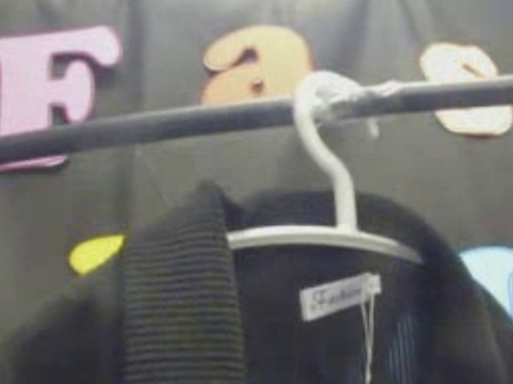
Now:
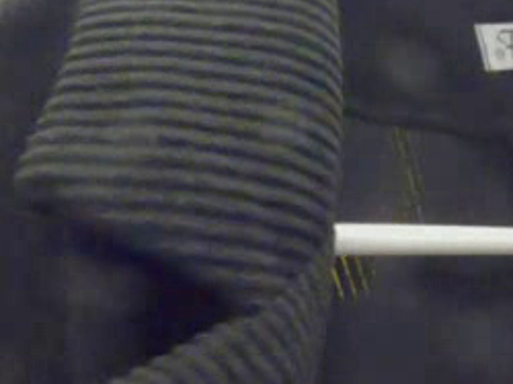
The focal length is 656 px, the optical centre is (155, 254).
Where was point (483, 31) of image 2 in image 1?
[304, 294]
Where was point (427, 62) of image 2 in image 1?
[268, 319]
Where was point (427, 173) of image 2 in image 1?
out of view
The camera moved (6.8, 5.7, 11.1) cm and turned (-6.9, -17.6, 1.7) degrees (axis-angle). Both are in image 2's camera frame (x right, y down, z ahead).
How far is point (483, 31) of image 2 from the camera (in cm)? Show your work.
Match in image 1: (304, 294)
Lens distortion: too large to triangulate
Depth by eye ~ 16.8 cm
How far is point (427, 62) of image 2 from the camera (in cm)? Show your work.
Match in image 1: (268, 319)
Lens distortion: too large to triangulate
Depth by eye ~ 16.7 cm
